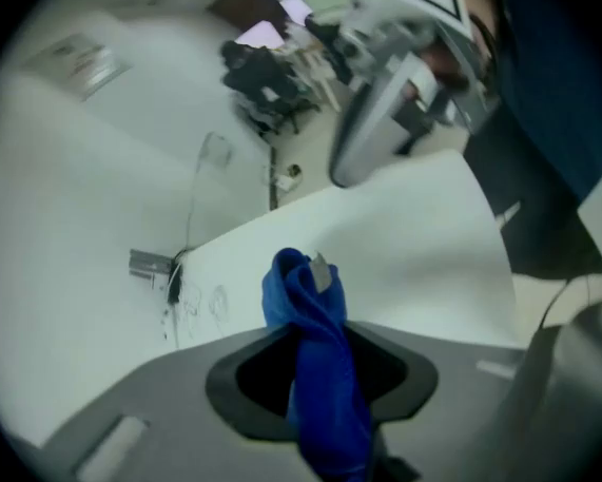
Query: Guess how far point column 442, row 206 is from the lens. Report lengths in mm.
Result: 172 millimetres
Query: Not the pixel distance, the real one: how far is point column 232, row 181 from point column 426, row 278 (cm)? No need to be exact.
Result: 117 centimetres
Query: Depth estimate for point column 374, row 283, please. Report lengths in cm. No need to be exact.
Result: 20 centimetres
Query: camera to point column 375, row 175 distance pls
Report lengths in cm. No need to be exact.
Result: 24 centimetres
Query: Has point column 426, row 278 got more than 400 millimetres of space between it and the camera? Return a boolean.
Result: false
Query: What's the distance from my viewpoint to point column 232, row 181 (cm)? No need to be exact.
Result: 103 centimetres
